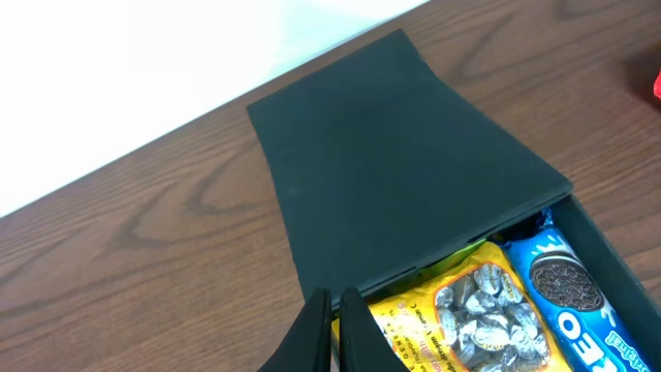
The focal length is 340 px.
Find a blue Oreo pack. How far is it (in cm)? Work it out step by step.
Location: (584, 321)
Endpoints: (546, 323), (600, 289)
Apparent size = √((600 − 546)² + (323 − 289)²) = 64 px
Actual size ≈ 4.3 cm
Distance = focal length × actual size / apparent size = 340 × 4.3 / 64 = 22.8 cm
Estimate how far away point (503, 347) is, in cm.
23.2
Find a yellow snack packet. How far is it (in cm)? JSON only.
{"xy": [462, 323], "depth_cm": 23.9}
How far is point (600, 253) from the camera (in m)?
0.221
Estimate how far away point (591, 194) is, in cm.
29.6
